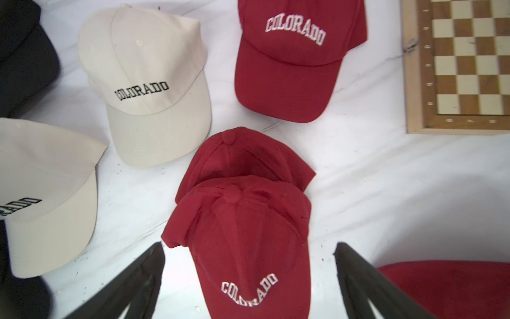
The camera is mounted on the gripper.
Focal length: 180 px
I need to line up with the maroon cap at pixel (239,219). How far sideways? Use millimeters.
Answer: 9 mm left
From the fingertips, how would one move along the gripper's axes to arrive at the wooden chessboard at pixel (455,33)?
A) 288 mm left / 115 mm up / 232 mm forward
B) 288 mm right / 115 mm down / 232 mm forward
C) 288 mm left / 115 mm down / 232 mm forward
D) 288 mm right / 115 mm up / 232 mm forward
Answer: D
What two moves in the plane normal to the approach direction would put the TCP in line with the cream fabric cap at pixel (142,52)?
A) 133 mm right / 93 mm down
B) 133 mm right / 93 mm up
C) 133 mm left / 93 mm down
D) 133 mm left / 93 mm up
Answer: D
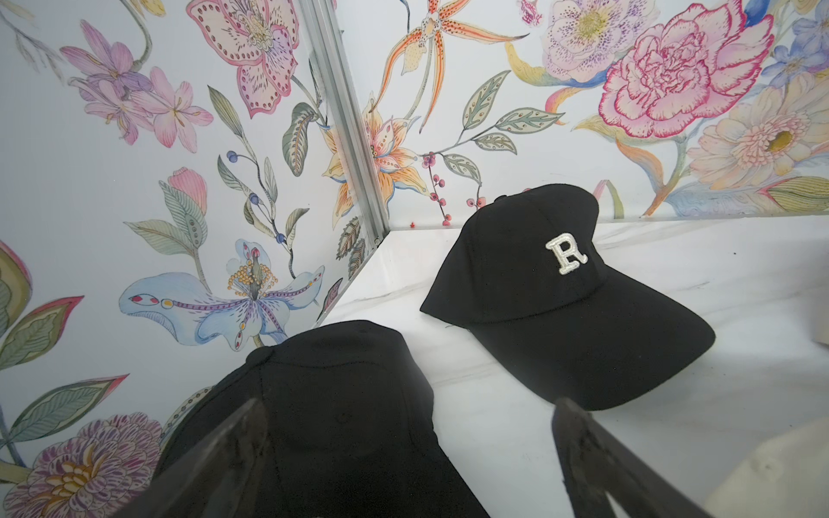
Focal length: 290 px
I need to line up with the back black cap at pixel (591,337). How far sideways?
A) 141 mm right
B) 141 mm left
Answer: A
